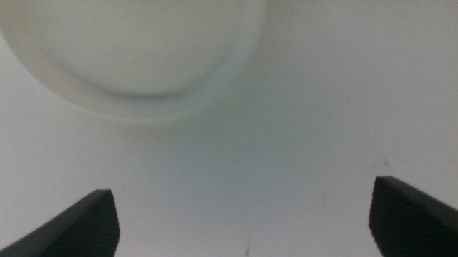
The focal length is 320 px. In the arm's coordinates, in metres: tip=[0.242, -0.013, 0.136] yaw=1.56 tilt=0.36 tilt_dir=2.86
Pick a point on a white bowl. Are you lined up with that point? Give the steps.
White bowl: pixel (139, 59)
Going straight down, the gripper lands at: (220, 162)
Gap right in the picture ≈ -0.056 m
Gap up in the picture ≈ 0.079 m
Picture right, in the arm's axes = (cos(yaw), sin(yaw)) = (cos(1.56), sin(1.56)) = (0.011, 1.000)
Picture up, in the arm's axes = (-sin(yaw), cos(yaw)) = (-1.000, 0.011)
Move = gap right × picture right + gap up × picture up = -0.056 × (0.011, 1.000) + 0.079 × (-1.000, 0.011) = (-0.080, -0.055) m
New position = tip + move = (0.242, -0.013) + (-0.080, -0.055) = (0.162, -0.068) m
Distance to move = √((-0.080)² + (-0.055)²) = 0.097 m
Lined up (within 0.02 m)? 0.097 ≥ 0.02, so no
